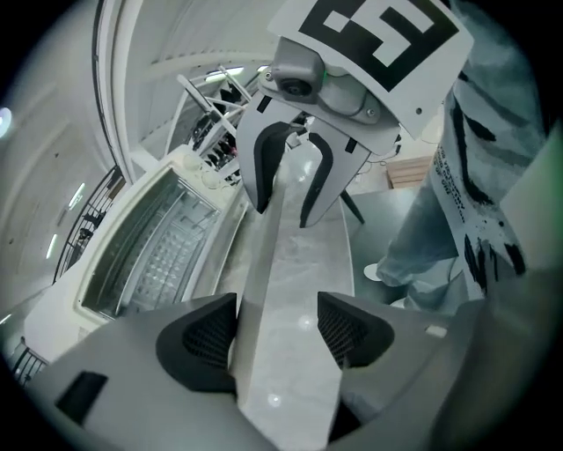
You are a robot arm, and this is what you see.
**Question:** What's the distance to the marble table at column 303, row 265 from the camera position? A rough figure will do. Don't use digits.
**Answer:** twenty centimetres

**Question:** What's the distance to the spot at column 318, row 331 from the camera position? A rough figure will do. Don't use digits.
**Answer:** thirteen centimetres

**Question:** What's the distance to the spot at column 208, row 225 from the camera position? A rough figure will do. Don't use digits.
**Answer:** forty centimetres

**Question:** What's the distance to the spot at column 223, row 123 from the camera position? A rough figure will do. Don't use digits.
**Answer:** ninety-one centimetres

